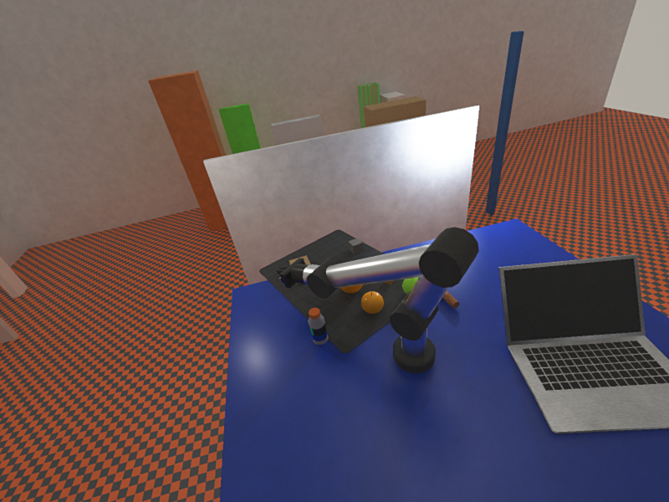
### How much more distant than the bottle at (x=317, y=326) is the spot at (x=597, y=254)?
123.9 cm

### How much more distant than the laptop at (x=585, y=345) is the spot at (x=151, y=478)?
57.0 cm

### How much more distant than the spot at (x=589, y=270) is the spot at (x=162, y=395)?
88.1 cm

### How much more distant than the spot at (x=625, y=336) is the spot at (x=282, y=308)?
26.5 cm

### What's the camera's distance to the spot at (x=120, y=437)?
151.7 cm

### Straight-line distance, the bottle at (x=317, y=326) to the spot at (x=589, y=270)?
69.2 cm

